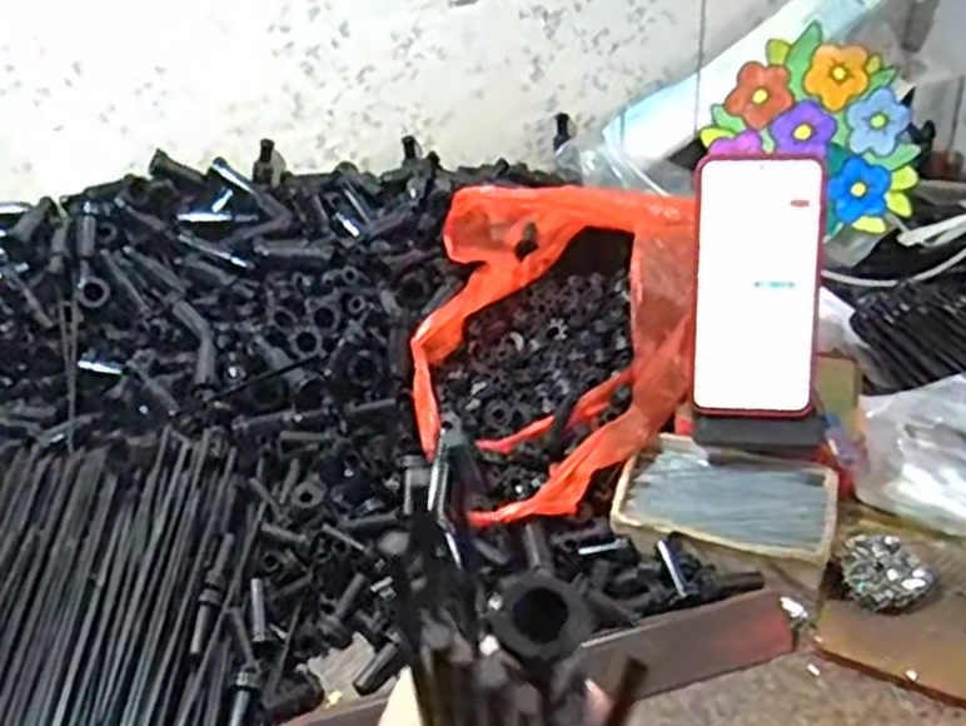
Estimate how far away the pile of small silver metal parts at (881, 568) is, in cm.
54.6
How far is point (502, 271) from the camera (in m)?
0.604
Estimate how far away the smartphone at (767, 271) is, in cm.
58.5
